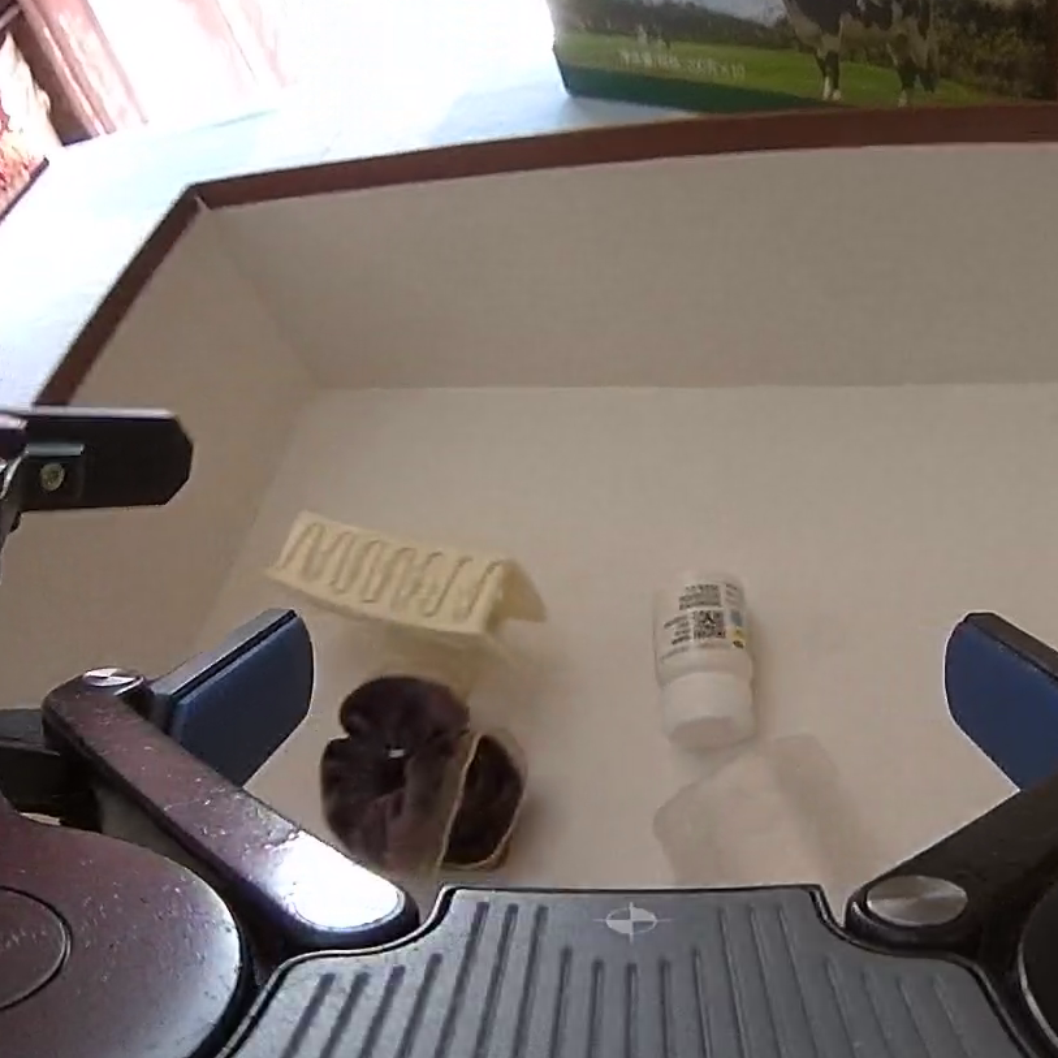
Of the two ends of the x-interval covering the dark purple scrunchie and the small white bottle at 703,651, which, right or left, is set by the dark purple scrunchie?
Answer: Left.
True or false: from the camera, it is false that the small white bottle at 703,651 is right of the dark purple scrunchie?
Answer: False.
